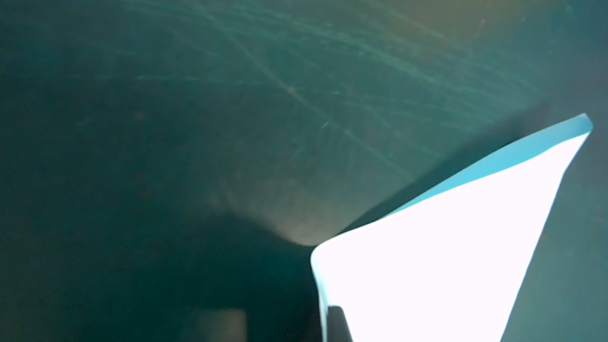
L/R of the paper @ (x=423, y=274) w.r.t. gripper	Right
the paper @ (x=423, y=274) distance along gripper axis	1.8 cm
